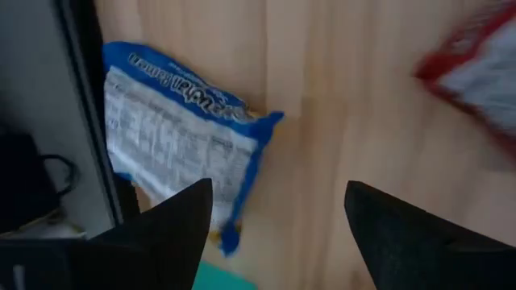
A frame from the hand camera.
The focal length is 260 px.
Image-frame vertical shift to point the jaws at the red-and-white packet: up
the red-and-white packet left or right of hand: right
